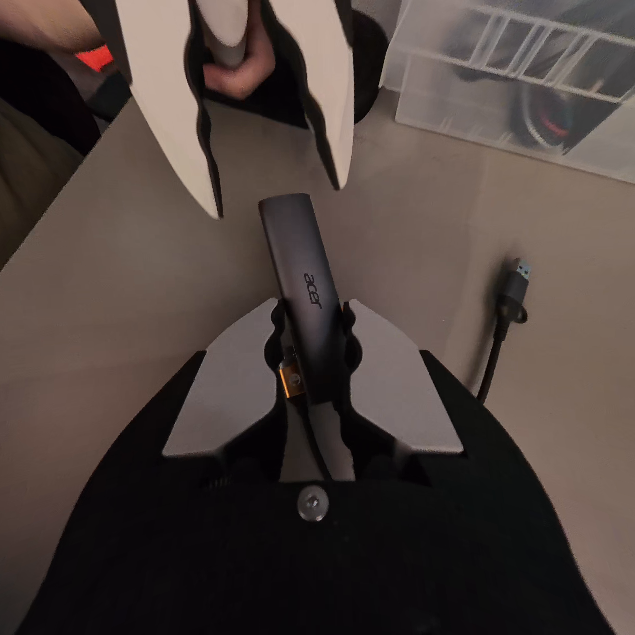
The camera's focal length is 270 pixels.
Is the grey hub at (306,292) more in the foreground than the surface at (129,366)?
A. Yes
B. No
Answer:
A.
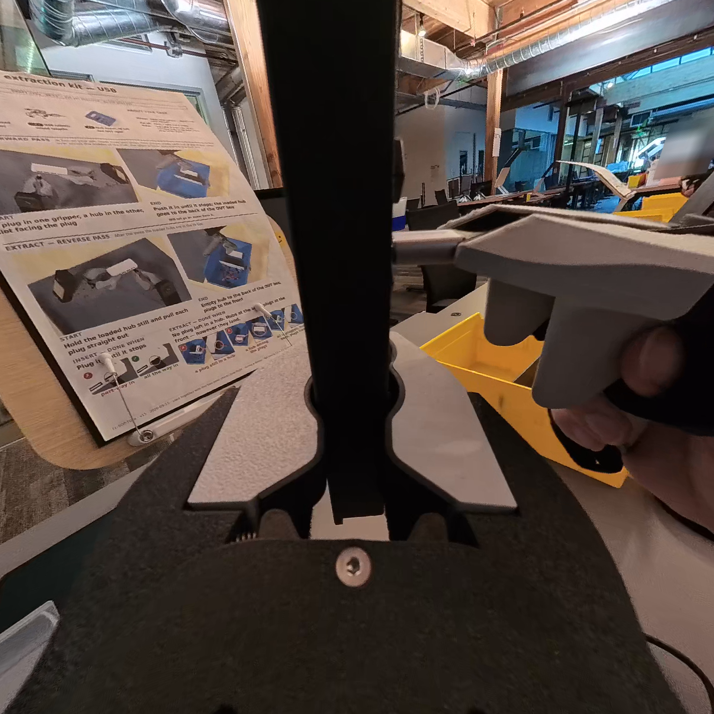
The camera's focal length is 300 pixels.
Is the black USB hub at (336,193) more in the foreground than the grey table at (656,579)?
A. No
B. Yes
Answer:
B.
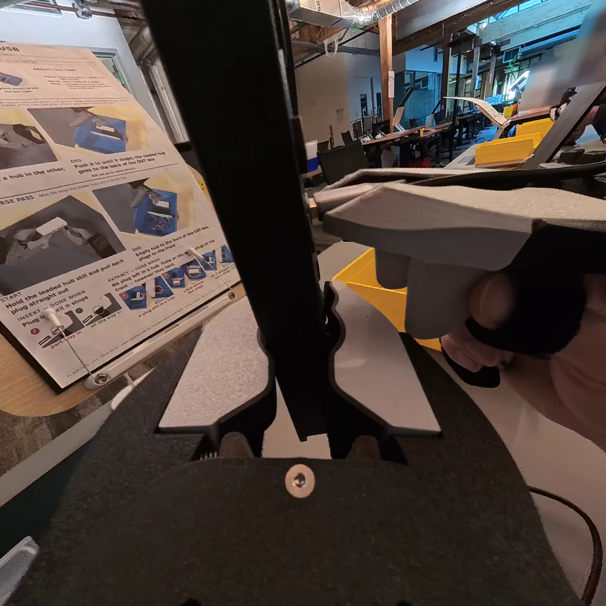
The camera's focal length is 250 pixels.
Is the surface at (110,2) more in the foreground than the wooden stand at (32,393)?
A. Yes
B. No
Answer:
B.
